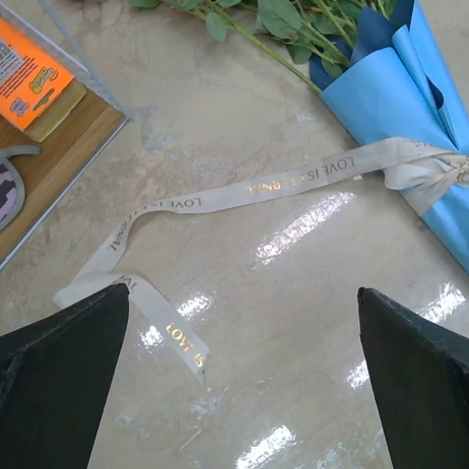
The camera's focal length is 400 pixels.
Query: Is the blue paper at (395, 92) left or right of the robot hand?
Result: right
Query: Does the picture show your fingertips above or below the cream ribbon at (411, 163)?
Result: below
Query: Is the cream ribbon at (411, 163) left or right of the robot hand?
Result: right
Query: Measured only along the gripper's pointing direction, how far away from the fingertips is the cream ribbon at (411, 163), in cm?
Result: around 18.9 cm
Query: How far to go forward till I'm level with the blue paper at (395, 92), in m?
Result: around 0.238 m
